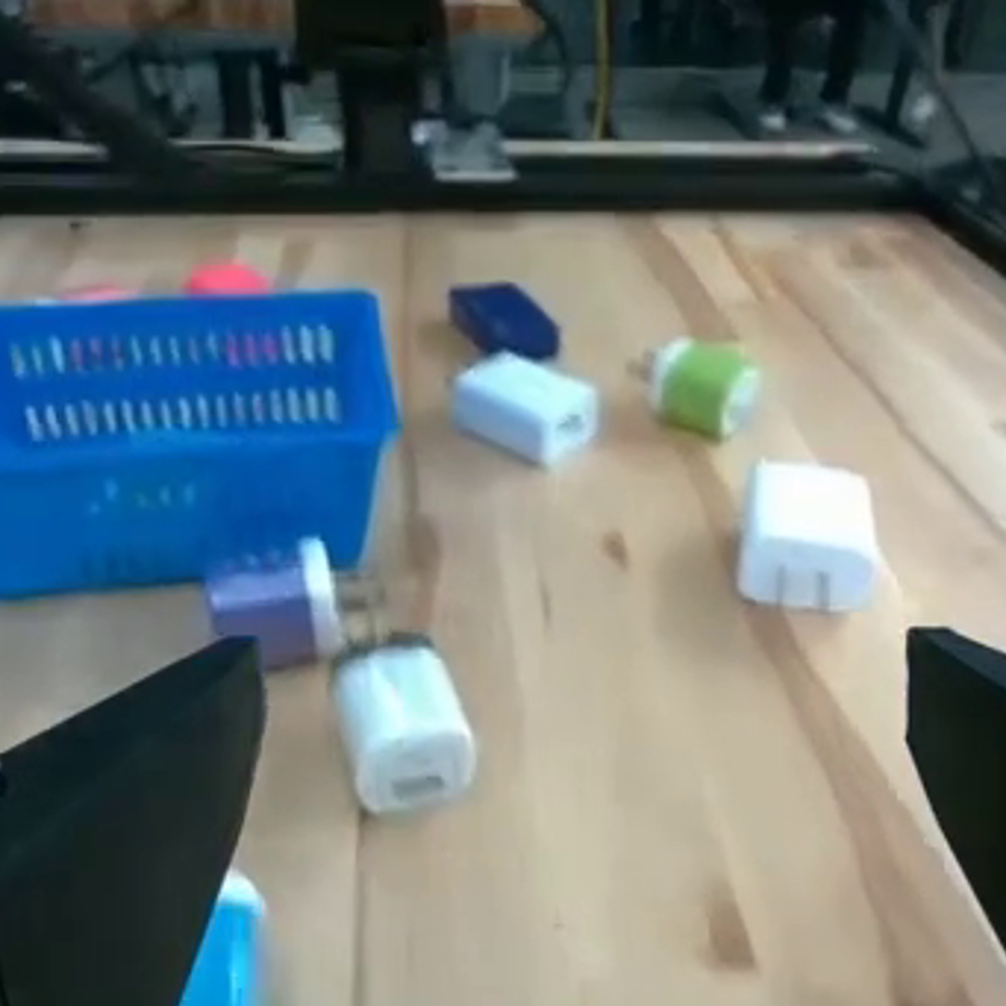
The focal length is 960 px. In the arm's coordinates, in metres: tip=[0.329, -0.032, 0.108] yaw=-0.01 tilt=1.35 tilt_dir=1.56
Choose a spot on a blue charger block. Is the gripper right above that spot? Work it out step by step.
Blue charger block: pixel (498, 313)
Going straight down, the gripper lands: below the image
Error right in the image ≈ -0.020 m
Error up in the image ≈ 0.353 m
Image right, in the arm's axes = (cos(yaw), sin(yaw)) = (cos(-0.01), sin(-0.01)) = (1.000, -0.010)
Image up, in the arm's axes = (-sin(yaw), cos(yaw)) = (0.010, 1.000)
Move = error right × image right + error up × image up = -0.020 × (1.000, -0.010) + 0.353 × (0.010, 1.000) = (-0.016, 0.353) m
Goal = tip + move = (0.329, -0.032) + (-0.016, 0.353) = (0.313, 0.321) m
Distance to move = √((-0.016)² + 0.353²) = 0.353 m
Lined up (within 0.02 m)? 0.353 ≥ 0.02, so no
